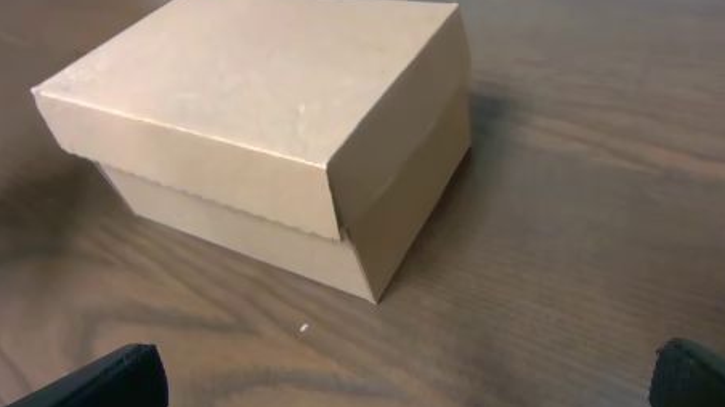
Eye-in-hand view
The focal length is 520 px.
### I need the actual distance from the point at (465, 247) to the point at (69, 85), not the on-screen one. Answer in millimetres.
230 millimetres

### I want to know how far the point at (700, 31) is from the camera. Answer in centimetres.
37 centimetres

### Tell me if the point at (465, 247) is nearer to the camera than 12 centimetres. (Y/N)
N

